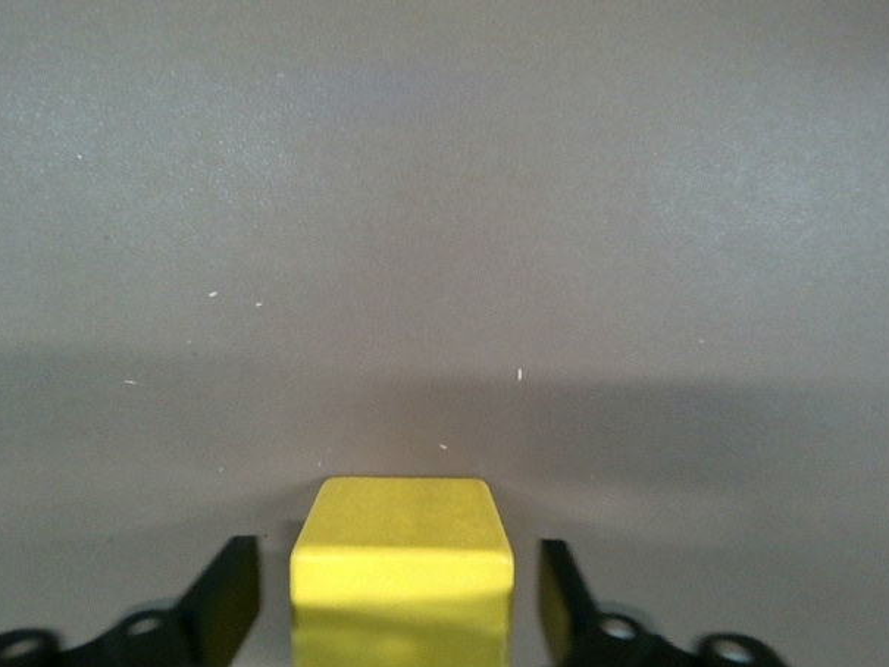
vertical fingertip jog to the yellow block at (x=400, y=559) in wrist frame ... 2.1 cm up
